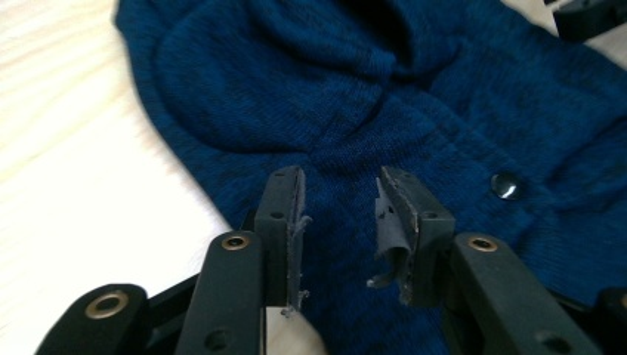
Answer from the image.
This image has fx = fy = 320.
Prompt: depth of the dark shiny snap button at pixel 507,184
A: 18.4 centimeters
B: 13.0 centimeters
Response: B

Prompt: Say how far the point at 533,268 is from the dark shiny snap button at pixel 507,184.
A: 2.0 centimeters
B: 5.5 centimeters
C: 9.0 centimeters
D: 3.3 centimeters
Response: D

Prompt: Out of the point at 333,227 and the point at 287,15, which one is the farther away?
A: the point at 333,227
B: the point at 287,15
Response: B

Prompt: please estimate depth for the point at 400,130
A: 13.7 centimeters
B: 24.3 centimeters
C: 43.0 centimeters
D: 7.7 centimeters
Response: A

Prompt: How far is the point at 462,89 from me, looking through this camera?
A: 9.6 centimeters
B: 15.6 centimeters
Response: B

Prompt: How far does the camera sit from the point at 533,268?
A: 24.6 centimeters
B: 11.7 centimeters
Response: B

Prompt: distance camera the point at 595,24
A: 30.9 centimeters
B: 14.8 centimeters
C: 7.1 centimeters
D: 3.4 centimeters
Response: B

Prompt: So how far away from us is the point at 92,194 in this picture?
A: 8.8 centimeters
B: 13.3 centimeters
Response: B

